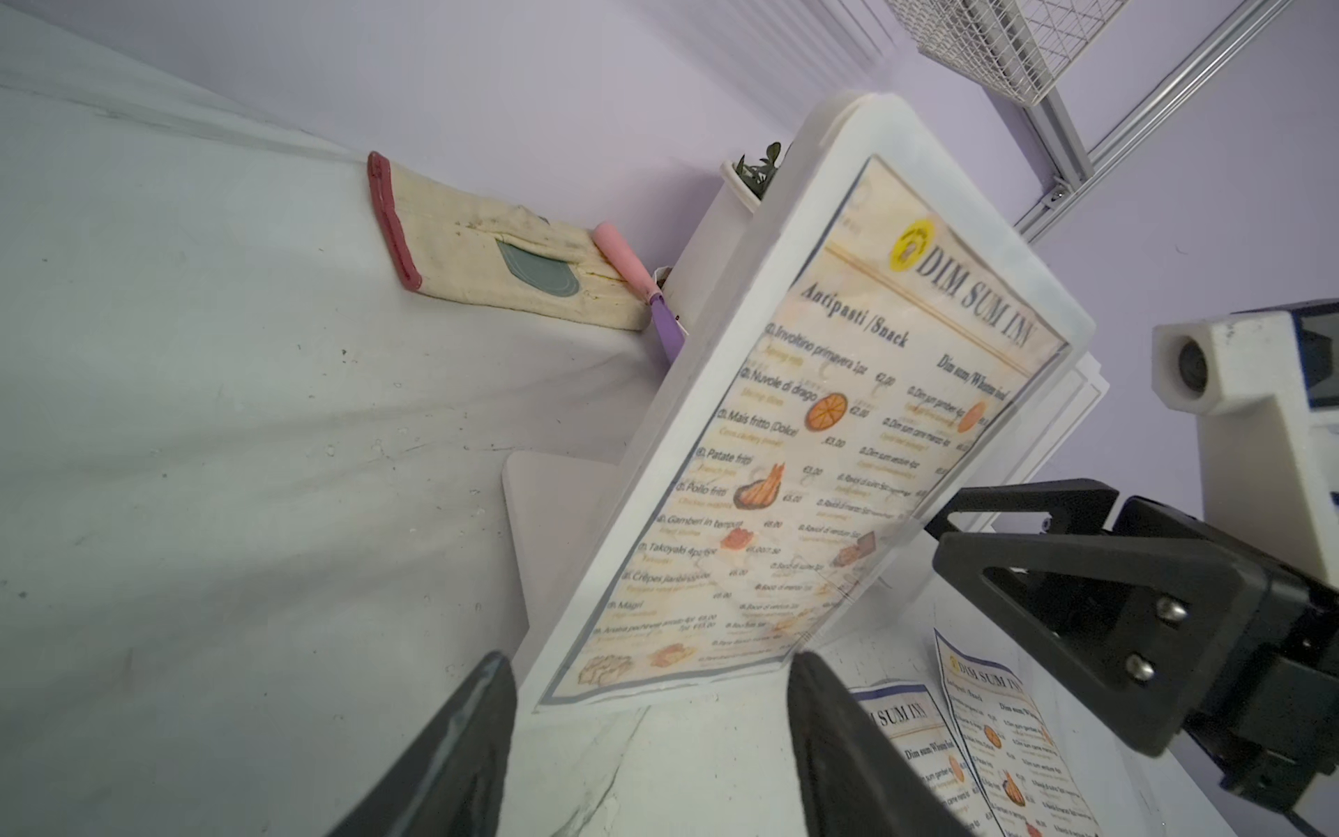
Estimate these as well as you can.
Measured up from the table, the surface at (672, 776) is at 0.0 centimetres.
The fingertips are 11.9 centimetres off the table.
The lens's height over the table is 20.2 centimetres.
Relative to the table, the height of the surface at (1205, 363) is 22.9 centimetres.
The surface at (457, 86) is 6.9 centimetres above the table.
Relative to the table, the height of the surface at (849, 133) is 20.7 centimetres.
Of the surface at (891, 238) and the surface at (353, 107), the surface at (353, 107) is lower.
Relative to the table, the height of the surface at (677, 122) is 13.8 centimetres.
